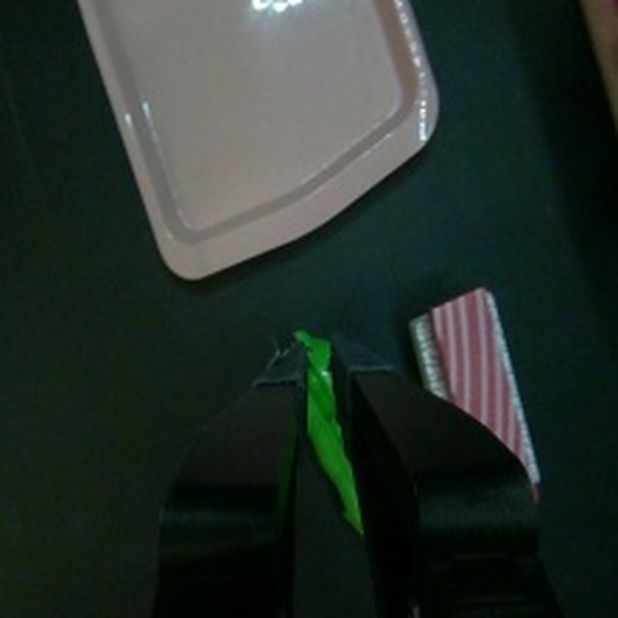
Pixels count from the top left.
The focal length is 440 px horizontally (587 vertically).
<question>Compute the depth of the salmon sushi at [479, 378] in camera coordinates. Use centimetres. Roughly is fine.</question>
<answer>About 20 cm.</answer>
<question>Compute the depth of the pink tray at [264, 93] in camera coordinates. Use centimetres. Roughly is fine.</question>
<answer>About 24 cm.</answer>
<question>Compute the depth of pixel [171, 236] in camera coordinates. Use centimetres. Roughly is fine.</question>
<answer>About 23 cm.</answer>
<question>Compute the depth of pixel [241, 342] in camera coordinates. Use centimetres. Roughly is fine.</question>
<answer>About 24 cm.</answer>
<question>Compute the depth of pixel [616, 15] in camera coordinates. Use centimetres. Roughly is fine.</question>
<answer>About 22 cm.</answer>
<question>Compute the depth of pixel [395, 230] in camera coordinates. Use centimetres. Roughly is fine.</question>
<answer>About 23 cm.</answer>
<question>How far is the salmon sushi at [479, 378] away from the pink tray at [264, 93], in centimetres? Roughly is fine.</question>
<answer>About 15 cm.</answer>
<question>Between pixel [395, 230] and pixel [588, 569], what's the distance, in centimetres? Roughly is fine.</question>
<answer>About 16 cm.</answer>
